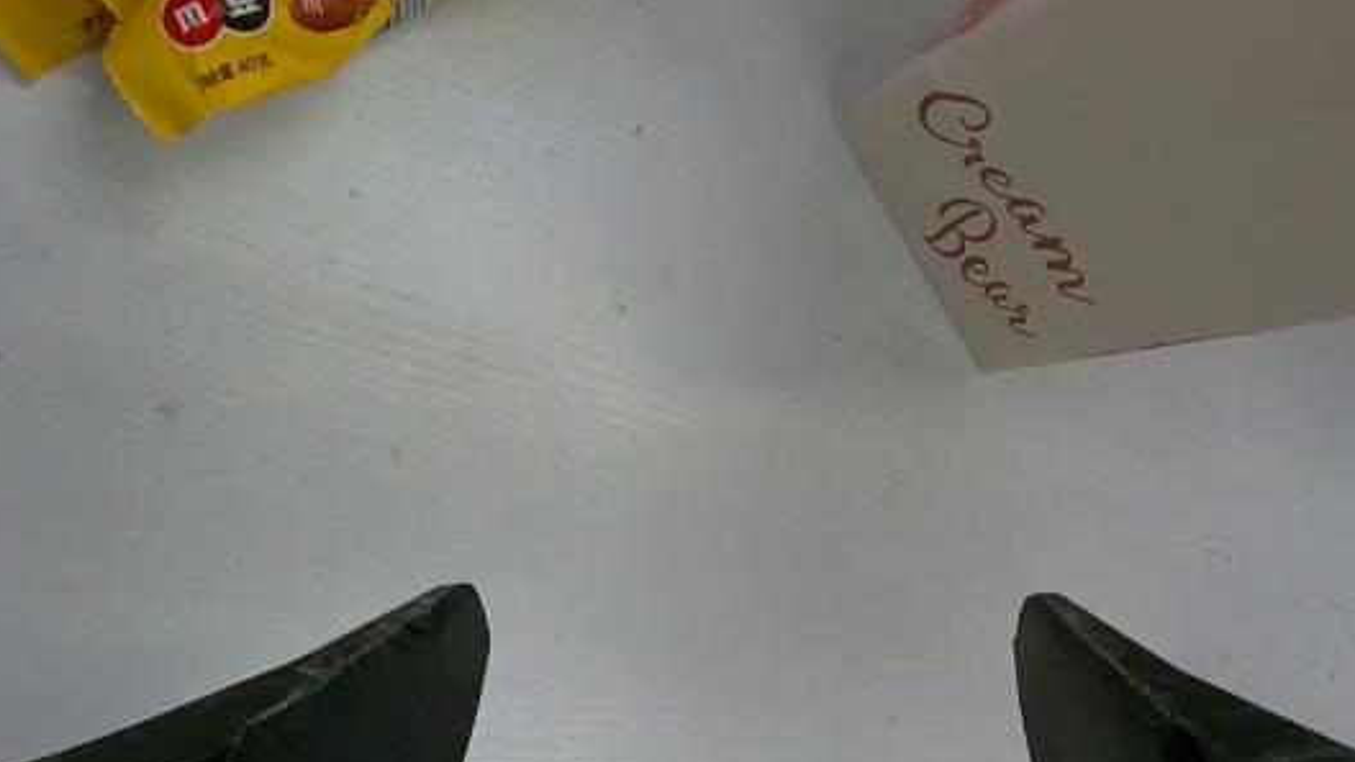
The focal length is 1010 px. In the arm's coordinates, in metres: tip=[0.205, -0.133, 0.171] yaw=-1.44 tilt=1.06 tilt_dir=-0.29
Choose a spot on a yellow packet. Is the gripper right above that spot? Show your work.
Yellow packet: at (44, 16)
Spot straight below the gripper: (432, 574)
Gap right in the image ≈ -0.089 m
Gap up in the image ≈ 0.125 m
Image right, in the arm's axes = (cos(yaw), sin(yaw)) = (cos(-1.44), sin(-1.44)) = (0.130, -0.991)
Image up, in the arm's axes = (-sin(yaw), cos(yaw)) = (0.991, 0.130)
Move = gap right × image right + gap up × image up = -0.089 × (0.130, -0.991) + 0.125 × (0.991, 0.130) = (0.112, 0.104) m
Target = tip + move = (0.205, -0.133) + (0.112, 0.104) = (0.317, -0.029) m
Length of the move = √(0.112² + 0.104²) = 0.153 m
Lined up (within 0.02 m)? 0.153 ≥ 0.02, so no
